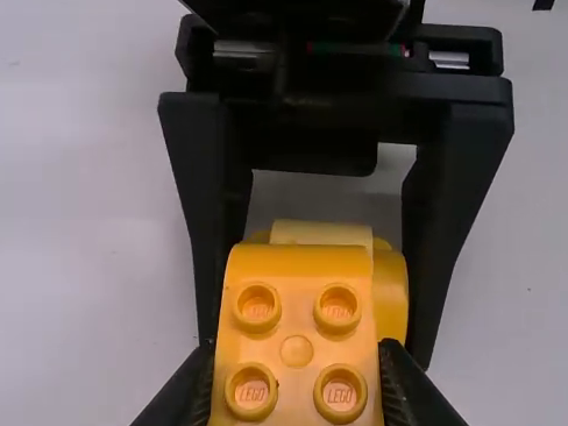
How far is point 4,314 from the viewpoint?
17.1cm

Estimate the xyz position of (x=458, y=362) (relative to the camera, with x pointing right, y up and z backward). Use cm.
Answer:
(6.0, -5.2, -15.6)

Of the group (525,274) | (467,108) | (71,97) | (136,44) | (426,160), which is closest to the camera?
(467,108)

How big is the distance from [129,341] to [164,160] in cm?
9.0

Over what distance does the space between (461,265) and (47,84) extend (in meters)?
0.238

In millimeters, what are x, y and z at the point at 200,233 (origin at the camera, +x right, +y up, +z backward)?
(-25, -6, -137)

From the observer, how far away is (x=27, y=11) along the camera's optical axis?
0.308m

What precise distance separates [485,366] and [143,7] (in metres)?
0.296

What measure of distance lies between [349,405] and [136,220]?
139 mm

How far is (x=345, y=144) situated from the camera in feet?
0.551

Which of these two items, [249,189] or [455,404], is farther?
[249,189]

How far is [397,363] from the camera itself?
0.265 ft

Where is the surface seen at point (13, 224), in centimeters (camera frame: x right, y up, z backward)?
(-11.7, -0.5, -19.7)

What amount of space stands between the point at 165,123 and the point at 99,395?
9.3 cm

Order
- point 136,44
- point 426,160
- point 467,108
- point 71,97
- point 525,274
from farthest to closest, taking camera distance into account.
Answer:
1. point 136,44
2. point 71,97
3. point 525,274
4. point 426,160
5. point 467,108

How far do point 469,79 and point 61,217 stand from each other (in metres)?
0.171

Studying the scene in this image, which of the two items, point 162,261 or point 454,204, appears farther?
point 162,261

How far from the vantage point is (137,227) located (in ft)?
0.639

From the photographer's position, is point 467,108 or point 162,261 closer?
point 467,108

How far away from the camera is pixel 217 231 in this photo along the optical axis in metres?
0.136

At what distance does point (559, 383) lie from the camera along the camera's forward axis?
151 mm

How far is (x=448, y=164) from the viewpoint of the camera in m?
0.126

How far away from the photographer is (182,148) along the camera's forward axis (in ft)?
0.437
